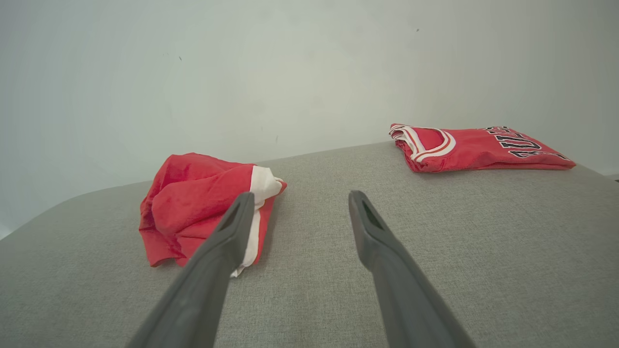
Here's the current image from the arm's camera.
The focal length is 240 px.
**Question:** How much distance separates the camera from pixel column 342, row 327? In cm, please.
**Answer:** That's 18.0 centimetres.

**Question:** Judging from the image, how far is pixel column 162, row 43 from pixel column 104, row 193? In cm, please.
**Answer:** Close to 38.3 centimetres.

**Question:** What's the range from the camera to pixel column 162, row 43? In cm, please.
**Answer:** It's roughly 55.9 centimetres from the lens.

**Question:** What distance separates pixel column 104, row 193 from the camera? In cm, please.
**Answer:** 50.5 centimetres from the camera.

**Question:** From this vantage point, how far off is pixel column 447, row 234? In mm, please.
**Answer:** I'd estimate 233 millimetres.

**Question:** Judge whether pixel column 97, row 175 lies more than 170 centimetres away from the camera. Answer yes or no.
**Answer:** no

